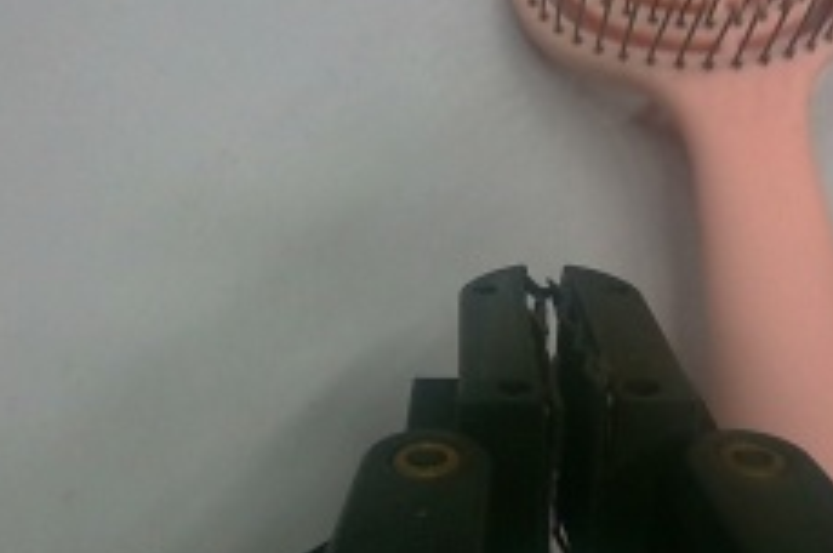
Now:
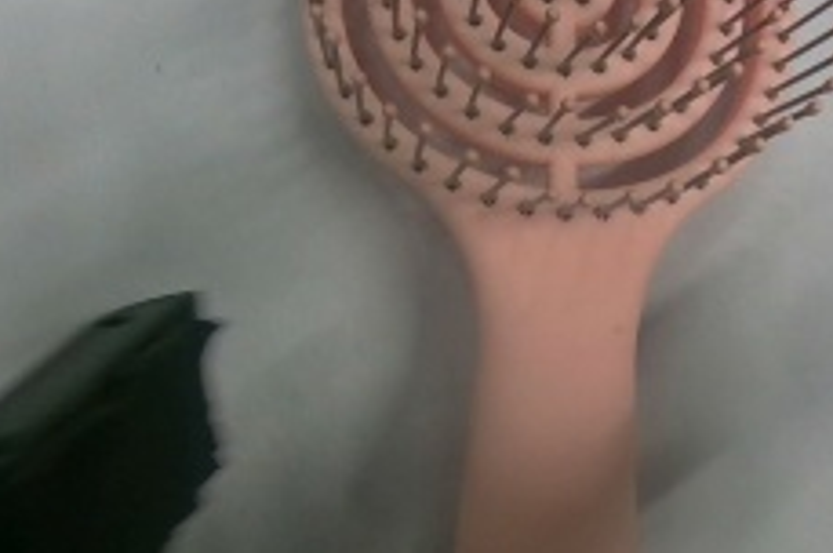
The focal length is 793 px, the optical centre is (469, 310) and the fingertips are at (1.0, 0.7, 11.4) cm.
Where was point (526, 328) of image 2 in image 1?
[725, 144]
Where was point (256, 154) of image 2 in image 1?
[489, 103]
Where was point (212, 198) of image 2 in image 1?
[462, 136]
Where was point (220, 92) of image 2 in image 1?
[457, 66]
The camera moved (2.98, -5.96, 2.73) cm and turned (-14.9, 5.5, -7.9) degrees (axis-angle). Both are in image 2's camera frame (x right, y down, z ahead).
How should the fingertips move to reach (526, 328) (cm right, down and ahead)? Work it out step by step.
Same point in image 1: (725, 144)
Lens distortion: small
Corrected for the turn = (725, 144) rotated by (14.9, -5.5, 7.9) degrees = (698, -45)
Shift in y = -45 - 328 = -373 px
Pixels from centre = -45 - 310 = -355 px
Depth = (focal length × move down - pixels from centre × move ahead) / shift = (793 × (-5.96) - (-355) × 2.73) / (-373) = (-4726.28 - (-969.15)) / (-373) = -3757.13 / (-373) = 10.1 cm
Right of the camera = (x - centre x) × depth / focal length = (526 - 469) × 10.1 / 793 = 0.7 cm
Down from the camera = (y - centre y) × depth / focal length = (328 - 310) × 10.1 / 793 = 0.2 cm
From the fingertips = (right, down, depth) - fingertips = (0.7, 0.2, 10.1) - (1.0, 0.7, 11.4) = (-0.3, -0.5, -1.3) cm
Between the fingers? yes
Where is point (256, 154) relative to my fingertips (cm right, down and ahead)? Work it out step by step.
Same point in image 1: (489, 103)
Lens distortion: small
Corrected for the turn = (489, 103) rotated by (14.9, -5.5, 7.9) degrees = (457, -139)
Shift in y = -139 - 154 = -293 px
Pixels from centre = -139 - 310 = -449 px
Depth = (focal length × move down - pixels from centre × move ahead) / shift = (793 × (-5.96) - (-449) × 2.73) / (-293) = (-4726.28 - (-1225.77)) / (-293) = -3500.51 / (-293) = 11.9 cm
Right of the camera = (x - centre x) × depth / focal length = (256 - 469) × 11.9 / 793 = -3.2 cm
Down from the camera = (y - centre y) × depth / focal length = (154 - 310) × 11.9 / 793 = -2.3 cm
From the fingertips = (right, down, depth) - fingertips = (-3.2, -2.3, 11.9) - (1.0, 0.7, 11.4) = (-4.2, -3.0, 0.5) cm
Between the fingers? no
